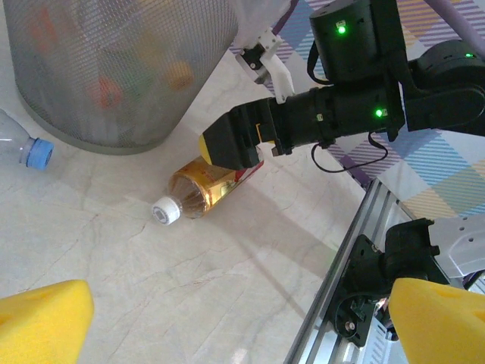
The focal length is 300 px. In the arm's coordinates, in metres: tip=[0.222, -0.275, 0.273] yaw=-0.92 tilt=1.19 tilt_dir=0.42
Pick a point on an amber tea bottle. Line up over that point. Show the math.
Amber tea bottle: pixel (198, 190)
Where the gripper would land: below the image
Error right in the image ≈ 0.055 m
Error up in the image ≈ 0.187 m
Image right, in the arm's axes = (cos(yaw), sin(yaw)) = (cos(-0.92), sin(-0.92)) = (0.606, -0.796)
Image up, in the arm's axes = (-sin(yaw), cos(yaw)) = (0.796, 0.606)
Move = error right × image right + error up × image up = 0.055 × (0.606, -0.796) + 0.187 × (0.796, 0.606) = (0.182, 0.070) m
Goal = tip + move = (0.222, -0.275) + (0.182, 0.070) = (0.404, -0.205) m
Length of the move = √(0.182² + 0.070²) = 0.195 m
Lined up already (within 0.02 m)? 0.195 ≥ 0.02, so no
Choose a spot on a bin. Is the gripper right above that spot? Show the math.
Bin: pixel (114, 84)
Where the gripper would land: below the image
Error right in the image ≈ -0.068 m
Error up in the image ≈ 0.226 m
Image right, in the arm's axes = (cos(yaw), sin(yaw)) = (cos(-0.92), sin(-0.92)) = (0.606, -0.796)
Image up, in the arm's axes = (-sin(yaw), cos(yaw)) = (0.796, 0.606)
Move = error right × image right + error up × image up = -0.068 × (0.606, -0.796) + 0.226 × (0.796, 0.606) = (0.139, 0.191) m
Goal = tip + move = (0.222, -0.275) + (0.139, 0.191) = (0.361, -0.084) m
Length of the move = √(0.139² + 0.191²) = 0.236 m
Lined up (within 0.02 m)? 0.236 ≥ 0.02, so no
